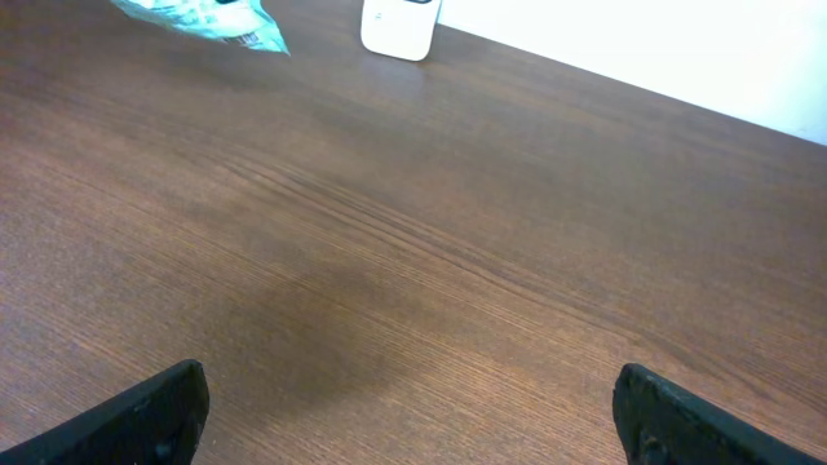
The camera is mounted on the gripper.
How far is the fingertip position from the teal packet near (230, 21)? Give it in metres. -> 0.300
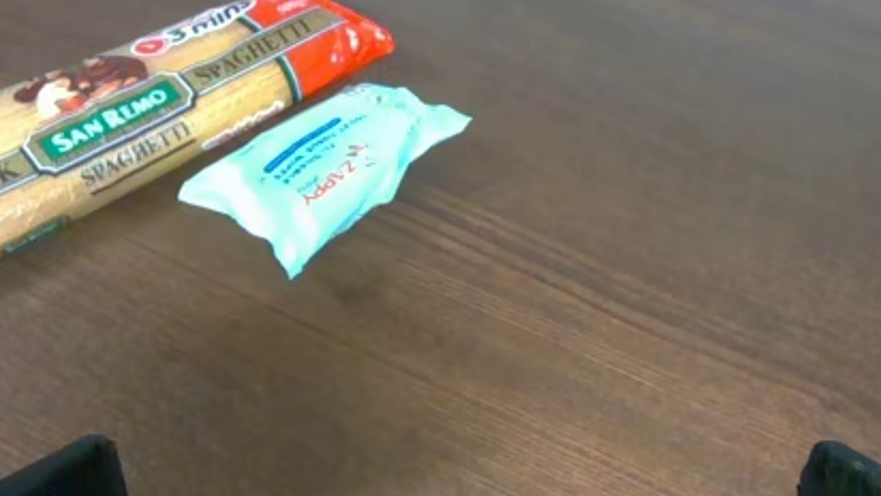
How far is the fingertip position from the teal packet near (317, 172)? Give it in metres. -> 0.246
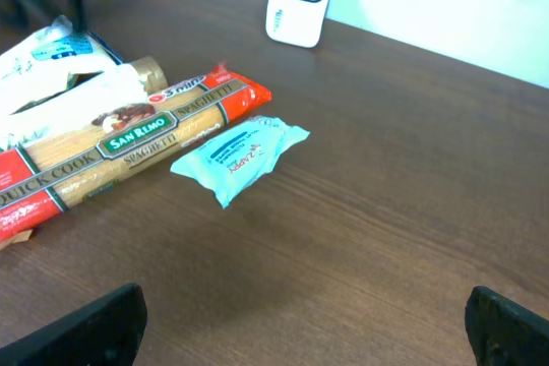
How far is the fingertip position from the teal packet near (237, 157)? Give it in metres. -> 0.246
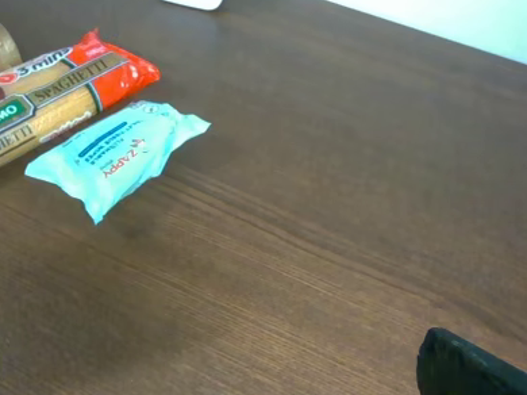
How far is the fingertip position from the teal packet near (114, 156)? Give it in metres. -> 0.246
